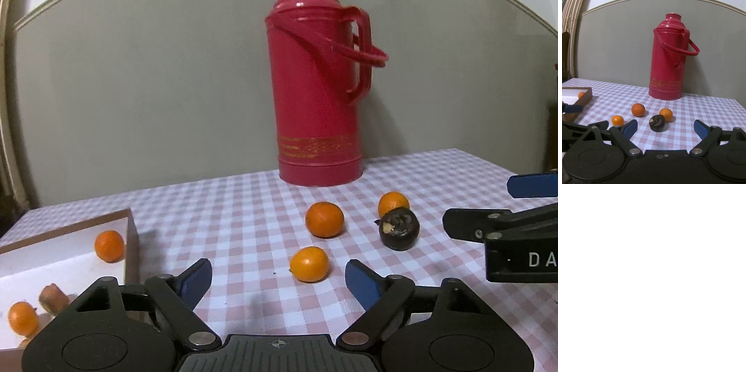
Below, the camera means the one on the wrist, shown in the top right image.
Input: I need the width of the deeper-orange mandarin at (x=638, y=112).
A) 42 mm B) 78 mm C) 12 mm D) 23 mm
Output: A
